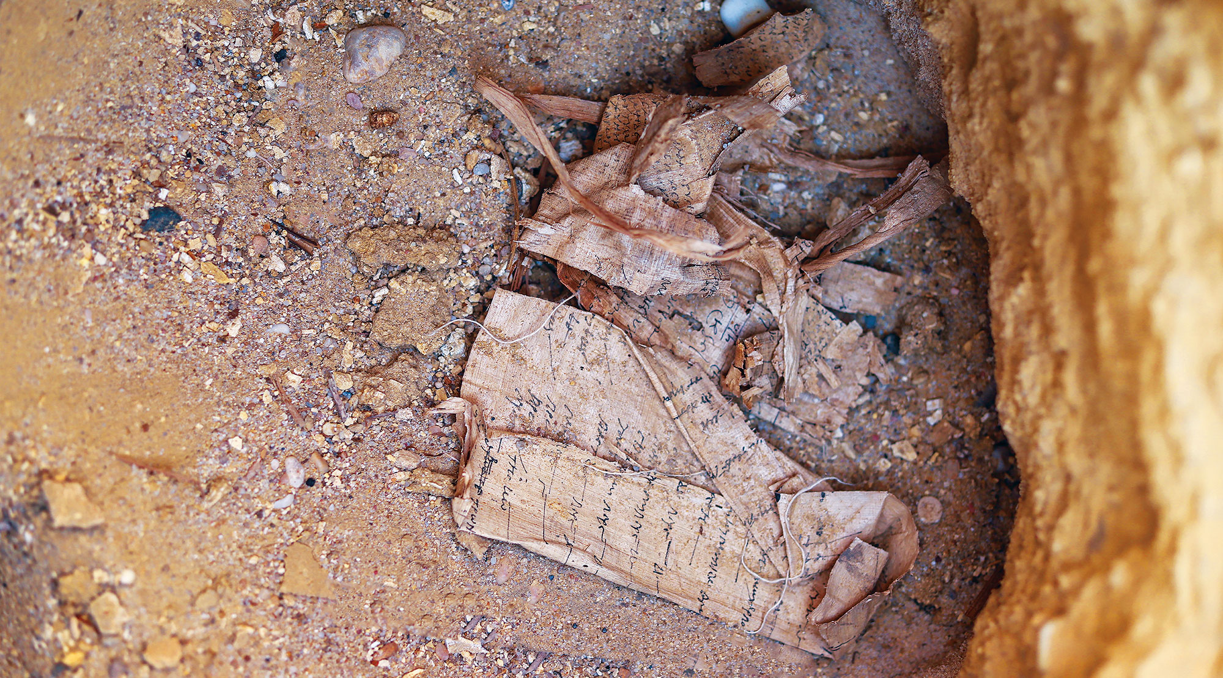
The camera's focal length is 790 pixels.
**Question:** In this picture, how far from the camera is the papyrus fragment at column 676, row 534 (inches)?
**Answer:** 13.4 inches.

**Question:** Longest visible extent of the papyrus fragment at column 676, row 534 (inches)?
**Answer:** 7.5 inches.

